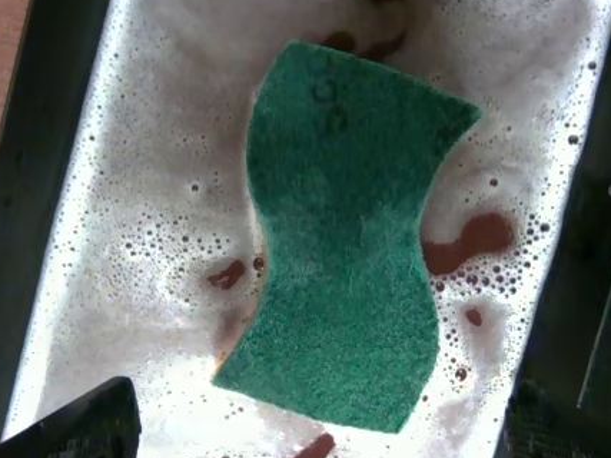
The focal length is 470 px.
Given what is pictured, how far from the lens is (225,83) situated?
161 mm

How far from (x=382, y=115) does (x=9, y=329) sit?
13.9 cm

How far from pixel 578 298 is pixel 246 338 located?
118 millimetres

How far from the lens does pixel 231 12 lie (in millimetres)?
160

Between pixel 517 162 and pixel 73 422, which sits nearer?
pixel 73 422

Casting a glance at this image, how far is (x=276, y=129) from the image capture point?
0.14 m

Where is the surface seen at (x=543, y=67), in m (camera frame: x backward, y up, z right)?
(-0.166, 0.059, 0.086)

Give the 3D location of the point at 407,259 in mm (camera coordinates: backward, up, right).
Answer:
(-149, -10, 33)

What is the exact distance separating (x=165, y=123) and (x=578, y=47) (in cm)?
15.0

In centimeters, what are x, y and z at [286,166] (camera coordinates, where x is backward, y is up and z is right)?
(-14.5, 1.9, -0.6)

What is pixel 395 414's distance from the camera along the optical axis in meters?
0.15

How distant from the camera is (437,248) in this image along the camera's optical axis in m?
0.17

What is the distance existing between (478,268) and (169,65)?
13.0cm

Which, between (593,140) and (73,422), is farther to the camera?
(593,140)

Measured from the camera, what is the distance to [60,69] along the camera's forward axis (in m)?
0.15

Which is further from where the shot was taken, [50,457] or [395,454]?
[395,454]

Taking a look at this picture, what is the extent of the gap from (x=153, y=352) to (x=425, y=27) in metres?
0.15

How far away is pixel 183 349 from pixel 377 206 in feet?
0.28

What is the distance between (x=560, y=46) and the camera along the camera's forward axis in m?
0.17

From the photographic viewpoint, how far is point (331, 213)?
14.5 cm

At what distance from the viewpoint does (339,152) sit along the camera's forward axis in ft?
0.47
